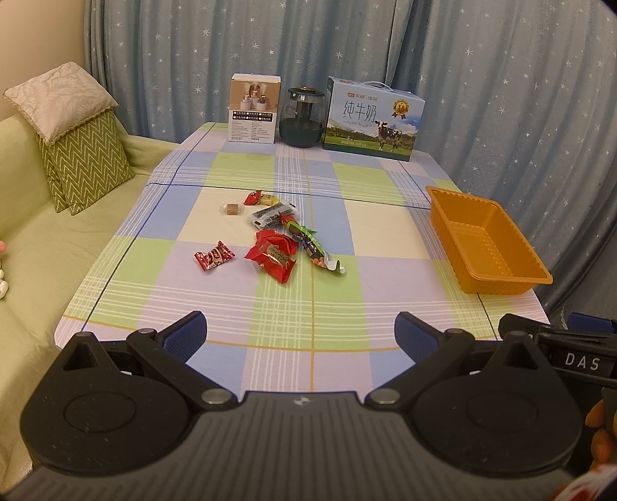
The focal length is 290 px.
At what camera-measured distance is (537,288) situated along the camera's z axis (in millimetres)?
1140

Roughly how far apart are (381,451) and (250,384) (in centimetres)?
27.6

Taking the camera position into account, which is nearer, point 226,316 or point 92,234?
point 226,316

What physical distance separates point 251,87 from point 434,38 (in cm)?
61.9

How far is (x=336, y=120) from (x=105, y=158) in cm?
98.8

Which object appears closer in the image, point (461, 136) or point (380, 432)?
point (380, 432)

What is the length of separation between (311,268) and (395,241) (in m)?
0.180

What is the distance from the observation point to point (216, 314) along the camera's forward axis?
34.8cm

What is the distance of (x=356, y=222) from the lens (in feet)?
1.771

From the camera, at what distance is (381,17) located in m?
0.675

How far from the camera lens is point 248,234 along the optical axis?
0.474 meters

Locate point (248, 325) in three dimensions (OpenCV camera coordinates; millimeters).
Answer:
(-65, 101, 343)

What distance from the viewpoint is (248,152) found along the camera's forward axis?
2.353ft

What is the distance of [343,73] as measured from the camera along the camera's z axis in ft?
3.004

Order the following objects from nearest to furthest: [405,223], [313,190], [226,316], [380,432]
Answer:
[380,432] < [226,316] < [405,223] < [313,190]

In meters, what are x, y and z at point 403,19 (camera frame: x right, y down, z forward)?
(0.324, -0.713, 0.671)

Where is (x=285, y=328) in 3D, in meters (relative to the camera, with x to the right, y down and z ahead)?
(-0.020, 0.105, 0.347)

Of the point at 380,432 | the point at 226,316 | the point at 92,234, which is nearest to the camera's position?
the point at 380,432

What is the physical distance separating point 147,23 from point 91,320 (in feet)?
4.331

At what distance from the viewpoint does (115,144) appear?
1.058 m

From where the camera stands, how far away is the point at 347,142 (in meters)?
0.783

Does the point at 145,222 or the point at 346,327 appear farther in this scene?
the point at 145,222

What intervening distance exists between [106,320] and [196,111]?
1088 millimetres
